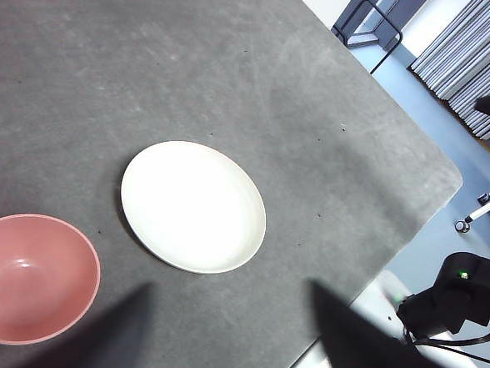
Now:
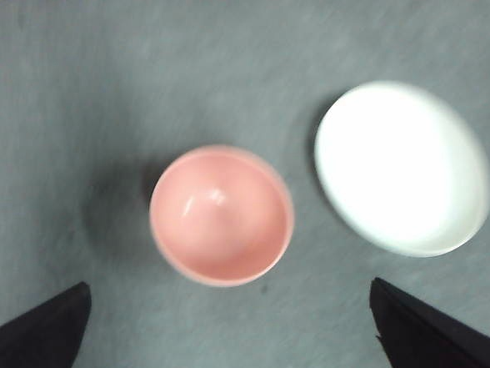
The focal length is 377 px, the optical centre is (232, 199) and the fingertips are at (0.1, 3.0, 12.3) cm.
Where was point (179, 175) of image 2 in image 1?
out of view
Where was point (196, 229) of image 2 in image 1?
[4, 298]
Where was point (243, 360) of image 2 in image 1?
out of view
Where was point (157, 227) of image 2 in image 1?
out of view
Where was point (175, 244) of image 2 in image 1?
out of view
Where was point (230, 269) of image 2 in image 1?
[43, 327]
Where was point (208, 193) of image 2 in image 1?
[14, 260]
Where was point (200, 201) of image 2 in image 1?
[6, 270]
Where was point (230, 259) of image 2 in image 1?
[43, 319]
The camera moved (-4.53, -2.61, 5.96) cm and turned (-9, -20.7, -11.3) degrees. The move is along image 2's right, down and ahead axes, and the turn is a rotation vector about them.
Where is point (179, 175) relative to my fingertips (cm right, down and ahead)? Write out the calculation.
Same point in image 1: out of view, so can't triangulate
Estimated depth ~ 33.2 cm
Right of the camera = (x - centre x) * depth / focal length = (179 - 232) * 33.2 / 377 = -4.7 cm
Down from the camera = (y - centre y) * depth / focal length = (175 - 199) * 33.2 / 377 = -2.1 cm
From the fingertips = (right, down, depth) - fingertips = (-4.7, -2.1, 33.2) - (0.1, 3.0, 12.3) = (-4.8, -5.1, 20.9) cm
Between the fingers? no
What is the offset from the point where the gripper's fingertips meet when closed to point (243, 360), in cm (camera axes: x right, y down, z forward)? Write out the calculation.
Same point in image 1: out of view, so can't triangulate
Estimated depth ~ 33.5 cm
Right of the camera ~ 1.0 cm
Down from the camera ~ 14.1 cm
From the fingertips = (right, down, depth) - fingertips = (1.0, 14.1, 33.5) - (0.1, 3.0, 12.3) = (0.9, 11.1, 21.2) cm
Between the fingers? no
